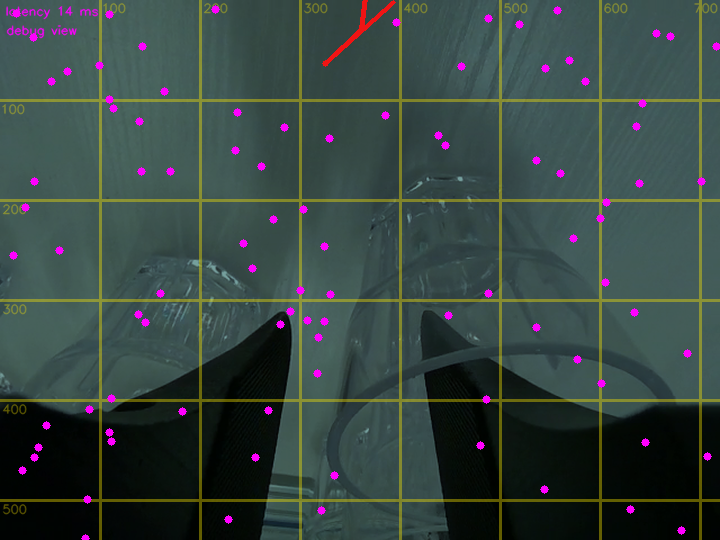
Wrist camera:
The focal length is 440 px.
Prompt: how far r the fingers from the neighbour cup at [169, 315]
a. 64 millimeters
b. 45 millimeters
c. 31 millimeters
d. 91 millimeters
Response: d

